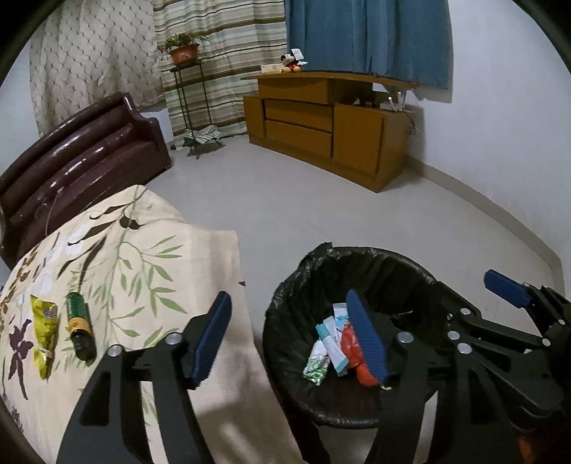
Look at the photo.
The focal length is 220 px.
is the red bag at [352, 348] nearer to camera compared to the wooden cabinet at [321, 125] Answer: yes
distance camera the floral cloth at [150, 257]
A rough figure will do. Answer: 0.2 m
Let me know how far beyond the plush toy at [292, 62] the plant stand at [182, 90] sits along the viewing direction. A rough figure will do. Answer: 0.4 m
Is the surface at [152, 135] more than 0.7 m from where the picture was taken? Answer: yes
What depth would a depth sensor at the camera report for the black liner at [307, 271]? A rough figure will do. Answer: 0.3 m
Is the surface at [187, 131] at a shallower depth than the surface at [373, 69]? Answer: no
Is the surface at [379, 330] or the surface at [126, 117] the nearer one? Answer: the surface at [379, 330]
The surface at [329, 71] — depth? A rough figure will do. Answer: 1.4 m
